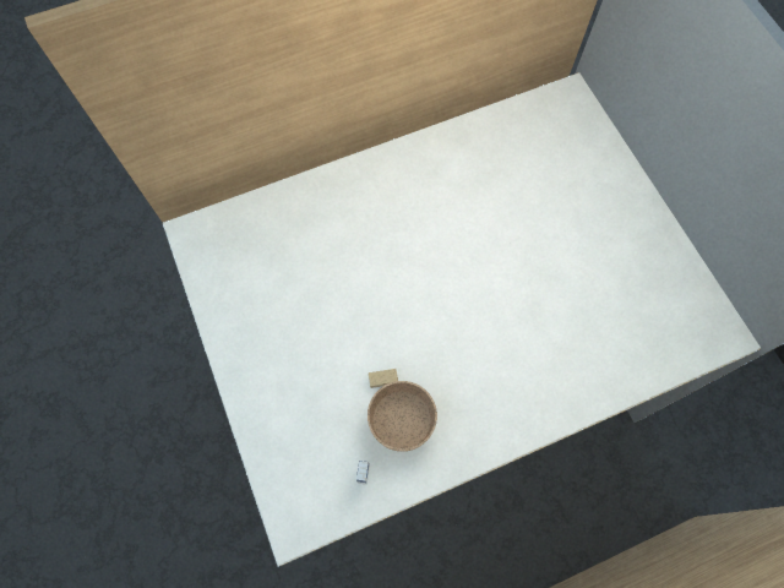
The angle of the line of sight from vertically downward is 22°.
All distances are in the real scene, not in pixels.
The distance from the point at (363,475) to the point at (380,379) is 17.8 centimetres.
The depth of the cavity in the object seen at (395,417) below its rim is 4.3 centimetres.
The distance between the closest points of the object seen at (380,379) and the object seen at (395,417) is 1.0 centimetres.
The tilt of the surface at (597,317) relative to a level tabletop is 0°.
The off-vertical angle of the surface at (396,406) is 90°.
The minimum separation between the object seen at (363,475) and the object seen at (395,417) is 3.7 centimetres.
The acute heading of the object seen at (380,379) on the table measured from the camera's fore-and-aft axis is 80°.
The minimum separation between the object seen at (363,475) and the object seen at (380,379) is 13.4 centimetres.
